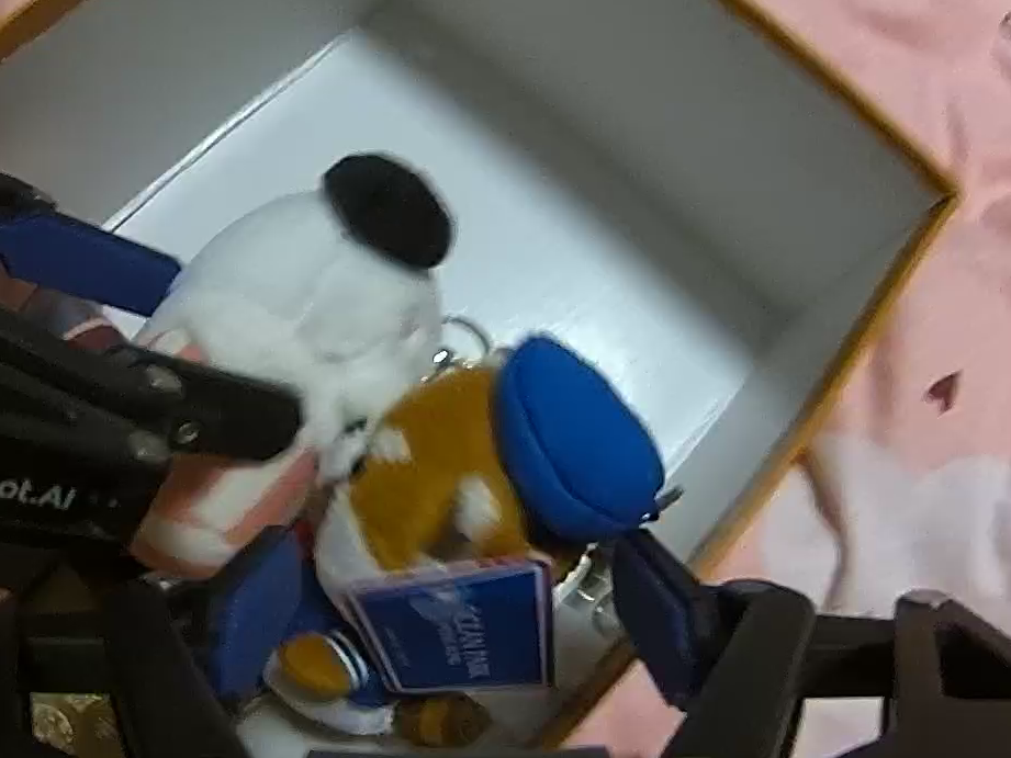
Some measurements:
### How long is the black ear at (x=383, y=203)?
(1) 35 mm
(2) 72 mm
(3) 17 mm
1

